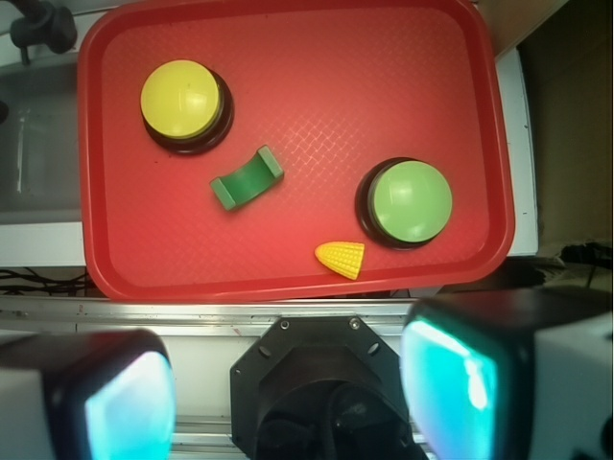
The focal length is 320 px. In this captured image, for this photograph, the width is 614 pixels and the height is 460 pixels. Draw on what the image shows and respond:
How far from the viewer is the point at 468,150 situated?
1.022ft

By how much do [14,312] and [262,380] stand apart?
260 millimetres

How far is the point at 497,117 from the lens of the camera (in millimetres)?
303

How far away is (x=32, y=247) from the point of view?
0.298m

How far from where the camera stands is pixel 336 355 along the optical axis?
0.243 meters

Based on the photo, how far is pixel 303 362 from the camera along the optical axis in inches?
9.25

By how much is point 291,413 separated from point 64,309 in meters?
0.240

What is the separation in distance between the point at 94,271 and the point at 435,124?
35.6 cm

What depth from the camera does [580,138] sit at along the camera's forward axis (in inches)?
11.17

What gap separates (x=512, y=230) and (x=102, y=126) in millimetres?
419

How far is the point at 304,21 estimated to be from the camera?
0.310 meters

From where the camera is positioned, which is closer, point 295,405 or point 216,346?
point 295,405

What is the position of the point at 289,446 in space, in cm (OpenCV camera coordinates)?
(-0.2, 14.0, 20.3)

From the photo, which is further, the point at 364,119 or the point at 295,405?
the point at 364,119

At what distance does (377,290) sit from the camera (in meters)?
0.290

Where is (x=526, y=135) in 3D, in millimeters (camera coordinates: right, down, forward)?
(263, -111, 336)

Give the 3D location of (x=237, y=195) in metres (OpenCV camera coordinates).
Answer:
(-0.048, -0.035, 0.280)

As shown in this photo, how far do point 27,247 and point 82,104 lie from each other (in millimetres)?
152

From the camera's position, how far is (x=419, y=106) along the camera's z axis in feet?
1.017

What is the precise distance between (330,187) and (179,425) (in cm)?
26.7
